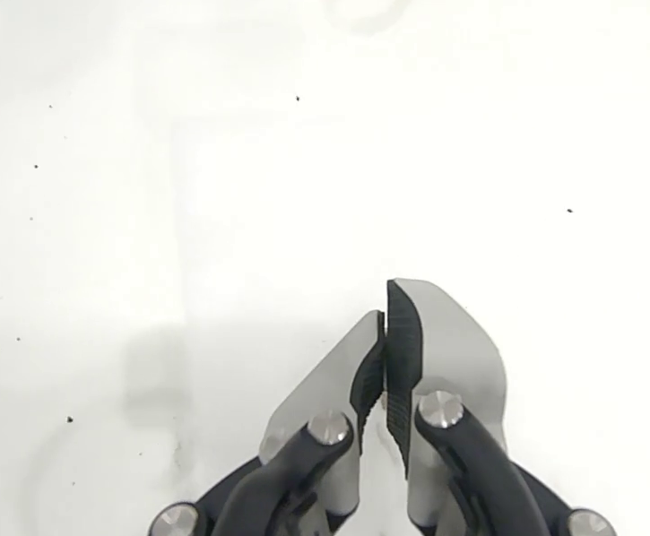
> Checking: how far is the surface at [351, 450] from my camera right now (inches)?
2.9 inches.
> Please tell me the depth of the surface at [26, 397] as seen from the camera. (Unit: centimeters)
15.9 centimeters.
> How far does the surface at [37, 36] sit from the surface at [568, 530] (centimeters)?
23.7 centimeters.
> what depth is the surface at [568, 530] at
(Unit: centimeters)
6.0 centimeters.
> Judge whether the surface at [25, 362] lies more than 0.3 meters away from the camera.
No.
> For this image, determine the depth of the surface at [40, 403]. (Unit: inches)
6.2 inches.
